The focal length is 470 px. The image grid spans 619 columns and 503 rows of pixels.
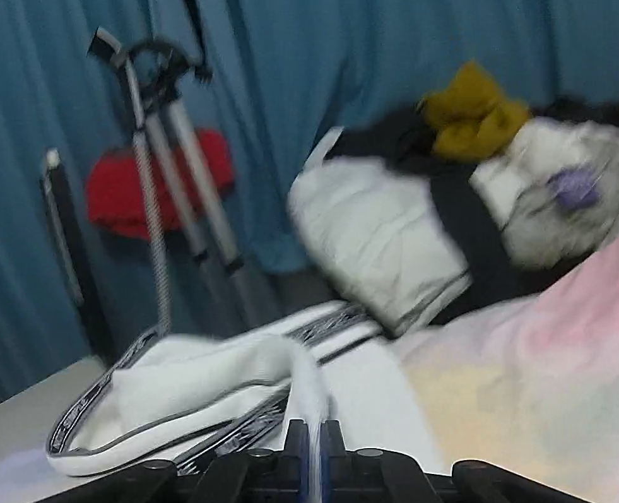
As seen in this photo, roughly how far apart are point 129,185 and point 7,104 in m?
0.51

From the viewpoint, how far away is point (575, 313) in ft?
1.15

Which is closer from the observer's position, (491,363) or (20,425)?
(491,363)

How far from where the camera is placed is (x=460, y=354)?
35.4cm

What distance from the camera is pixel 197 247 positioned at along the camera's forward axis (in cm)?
124.3

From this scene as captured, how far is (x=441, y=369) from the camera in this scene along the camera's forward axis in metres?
0.34

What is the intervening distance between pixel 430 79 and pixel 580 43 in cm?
55.0

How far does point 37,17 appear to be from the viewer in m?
1.07

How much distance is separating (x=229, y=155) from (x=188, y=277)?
351 mm

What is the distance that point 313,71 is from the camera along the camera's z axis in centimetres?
121.3

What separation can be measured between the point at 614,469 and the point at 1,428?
1208mm

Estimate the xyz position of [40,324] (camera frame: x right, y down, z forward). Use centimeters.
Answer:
(-86.1, 20.4, 131.4)

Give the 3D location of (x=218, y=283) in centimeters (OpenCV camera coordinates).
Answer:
(-24.7, 8.3, 125.8)

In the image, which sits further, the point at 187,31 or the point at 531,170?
the point at 187,31

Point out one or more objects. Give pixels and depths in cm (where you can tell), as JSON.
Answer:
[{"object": "white garment", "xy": [208, 384]}, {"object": "tripod", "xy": [176, 182], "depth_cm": 116.5}]

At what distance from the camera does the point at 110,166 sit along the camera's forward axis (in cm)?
110.6

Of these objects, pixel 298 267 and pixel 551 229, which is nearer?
pixel 551 229

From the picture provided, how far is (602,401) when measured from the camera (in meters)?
0.26
